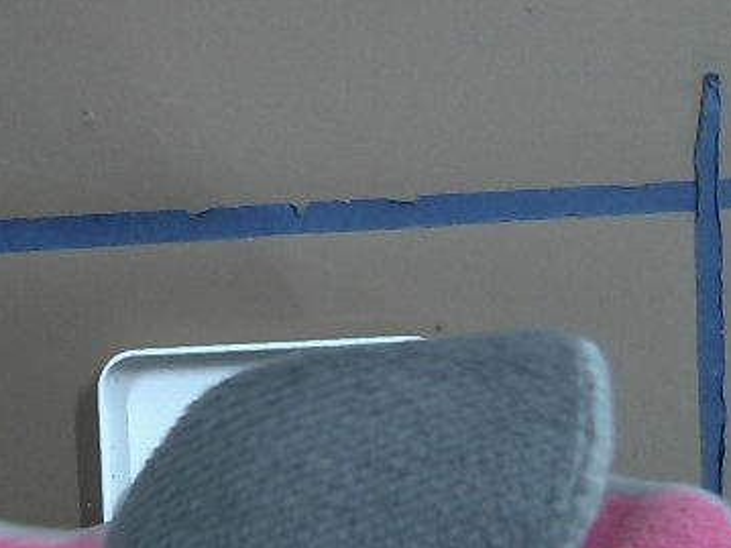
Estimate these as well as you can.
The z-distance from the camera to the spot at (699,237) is 324 mm.
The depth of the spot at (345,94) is 291 mm.
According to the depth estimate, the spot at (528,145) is 307 mm from the camera.
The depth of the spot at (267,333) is 288 mm.
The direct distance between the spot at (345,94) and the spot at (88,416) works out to 125 mm.
